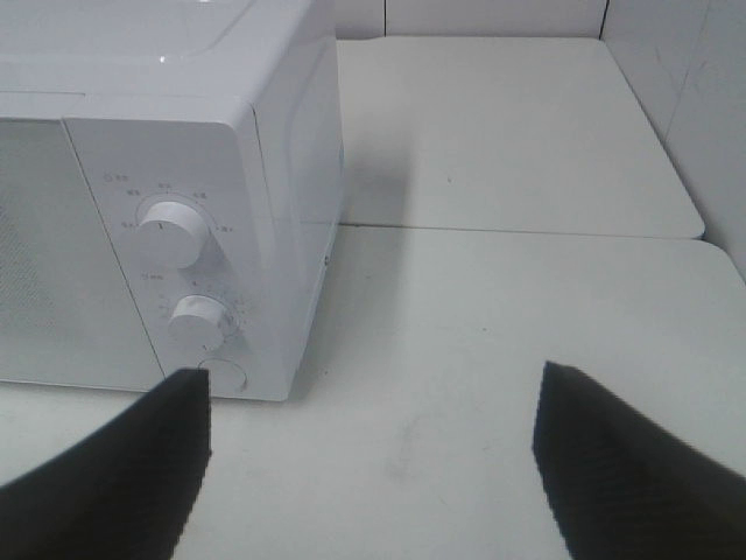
What direction, left or right, puts the gripper in line with the microwave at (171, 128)?
A) right
B) left
B
After a 8.6cm push forward along its pointing axis, is the end effector still shy of the microwave?
A) Yes
B) No
A
